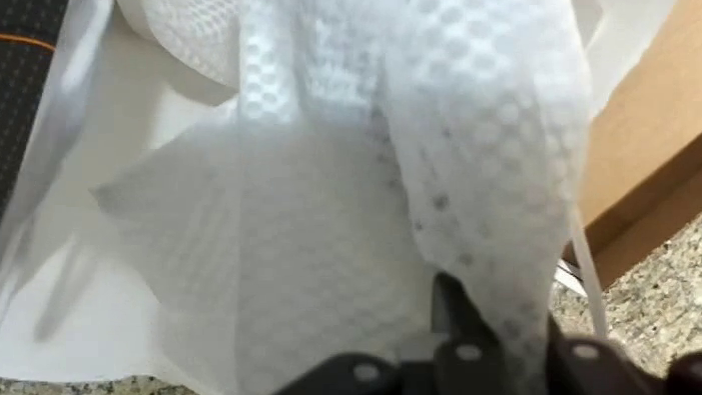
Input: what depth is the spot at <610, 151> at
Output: Estimated at 24.8 inches.
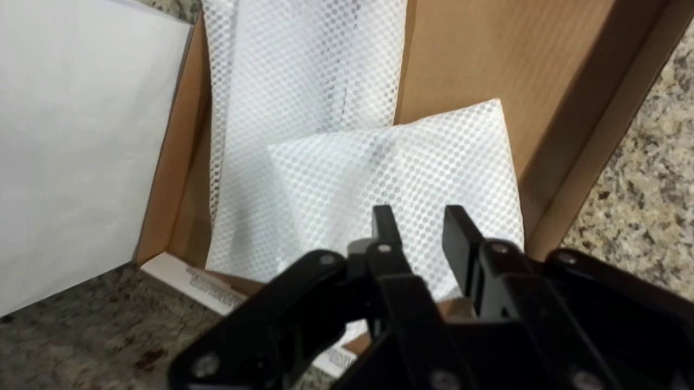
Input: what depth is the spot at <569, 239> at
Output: Estimated at 12.9 inches.
